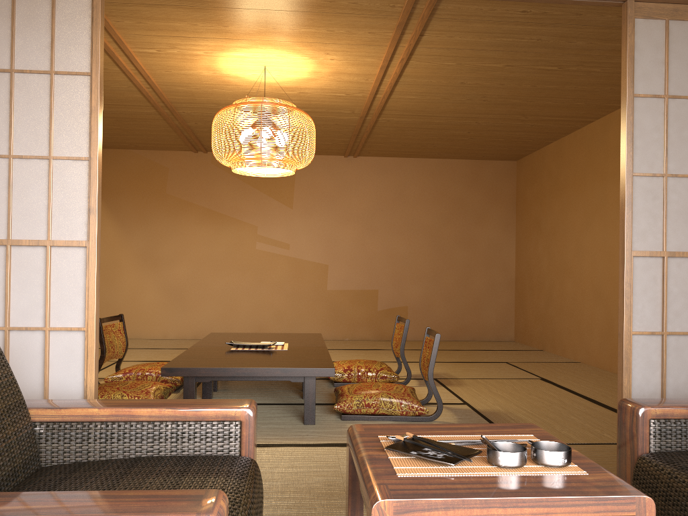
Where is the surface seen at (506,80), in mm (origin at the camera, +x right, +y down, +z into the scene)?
(1322, -1545, 4853)

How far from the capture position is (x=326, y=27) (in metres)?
3.85

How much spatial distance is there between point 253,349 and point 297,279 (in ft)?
12.5

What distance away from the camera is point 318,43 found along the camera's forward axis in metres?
4.13

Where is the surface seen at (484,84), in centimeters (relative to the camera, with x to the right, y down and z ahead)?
(117, -155, 496)

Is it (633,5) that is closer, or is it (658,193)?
(633,5)

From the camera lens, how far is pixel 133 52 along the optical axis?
435 cm

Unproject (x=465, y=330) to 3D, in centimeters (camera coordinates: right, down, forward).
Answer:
(167, 83, 820)

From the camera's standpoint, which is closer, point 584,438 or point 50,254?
point 50,254

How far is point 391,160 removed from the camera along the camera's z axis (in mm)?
8127

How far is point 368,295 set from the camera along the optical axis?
8.09m

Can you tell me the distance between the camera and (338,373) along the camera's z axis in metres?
4.73

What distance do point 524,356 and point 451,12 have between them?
167 inches

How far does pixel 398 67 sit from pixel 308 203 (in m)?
3.68

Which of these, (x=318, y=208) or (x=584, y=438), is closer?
(x=584, y=438)

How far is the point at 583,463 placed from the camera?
1310 millimetres

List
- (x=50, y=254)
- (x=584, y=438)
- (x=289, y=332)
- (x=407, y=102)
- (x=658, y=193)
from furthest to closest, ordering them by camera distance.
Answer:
1. (x=289, y=332)
2. (x=407, y=102)
3. (x=584, y=438)
4. (x=658, y=193)
5. (x=50, y=254)

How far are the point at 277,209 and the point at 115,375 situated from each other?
3.98 m

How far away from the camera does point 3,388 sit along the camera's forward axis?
1517 millimetres

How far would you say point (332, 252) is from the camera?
8.06 m

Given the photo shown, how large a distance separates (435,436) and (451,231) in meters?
6.87

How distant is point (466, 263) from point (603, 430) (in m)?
4.78

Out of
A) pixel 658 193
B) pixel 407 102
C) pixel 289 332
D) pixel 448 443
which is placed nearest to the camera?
pixel 448 443
